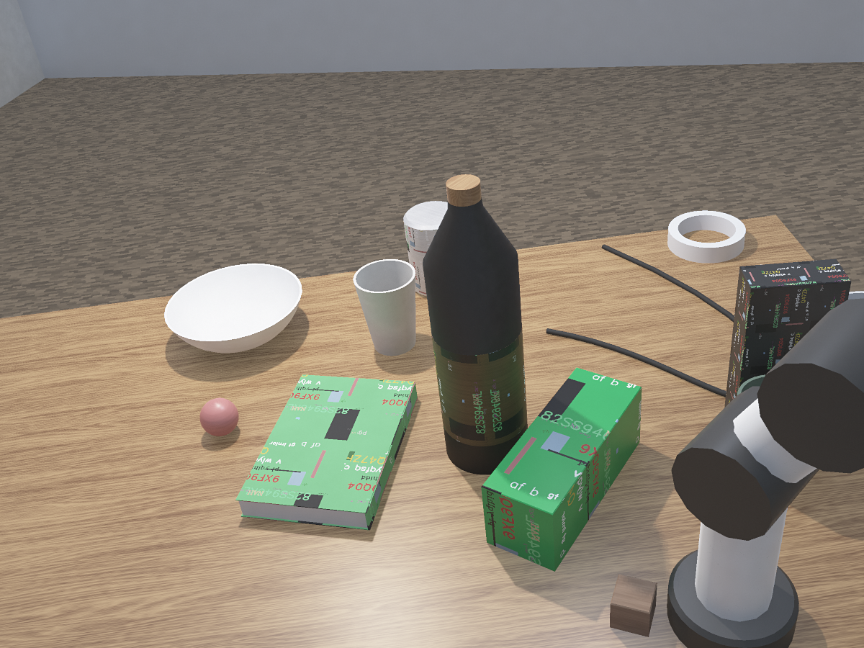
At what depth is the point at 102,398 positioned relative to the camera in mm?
1107

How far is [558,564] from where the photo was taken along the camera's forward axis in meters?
0.827

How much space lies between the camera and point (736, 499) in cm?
63.1

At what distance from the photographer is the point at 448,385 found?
882 millimetres

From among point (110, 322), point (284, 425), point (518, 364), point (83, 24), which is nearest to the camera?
point (518, 364)

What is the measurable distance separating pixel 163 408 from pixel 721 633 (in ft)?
2.200

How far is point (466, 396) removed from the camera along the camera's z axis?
34.52 inches

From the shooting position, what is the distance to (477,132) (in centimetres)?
385.1

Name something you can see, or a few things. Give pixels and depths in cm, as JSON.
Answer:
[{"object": "cup", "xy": [388, 306], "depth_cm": 106.4}, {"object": "block", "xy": [633, 605], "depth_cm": 74.9}]

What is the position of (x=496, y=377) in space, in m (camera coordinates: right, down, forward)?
(0.061, 0.051, 0.863)

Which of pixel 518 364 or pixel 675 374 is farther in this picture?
pixel 675 374

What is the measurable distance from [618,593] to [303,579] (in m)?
0.289

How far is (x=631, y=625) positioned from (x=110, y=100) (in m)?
4.510

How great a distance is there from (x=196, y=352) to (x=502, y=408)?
18.32 inches

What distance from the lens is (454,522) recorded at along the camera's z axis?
34.87 inches

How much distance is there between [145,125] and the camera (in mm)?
4309

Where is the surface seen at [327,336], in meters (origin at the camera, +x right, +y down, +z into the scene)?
(-0.134, 0.016, 1.165)

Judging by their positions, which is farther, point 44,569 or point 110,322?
point 110,322
